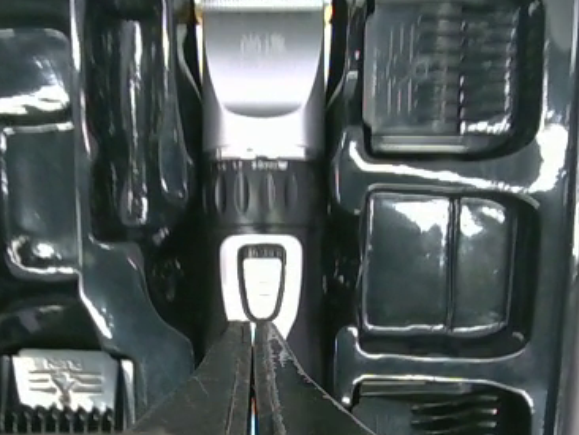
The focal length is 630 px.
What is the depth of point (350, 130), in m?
0.19
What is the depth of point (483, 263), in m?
0.19
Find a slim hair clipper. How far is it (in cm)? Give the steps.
Location: (263, 29)
Edge pixels: (203, 180), (323, 180)
Size in pixels = 323 - 203 = 120 px
True size ≈ 3.7 cm
Depth = focal length * true size / size in pixels = 630 * 3.7 / 120 = 19.4 cm
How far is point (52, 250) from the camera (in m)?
0.21
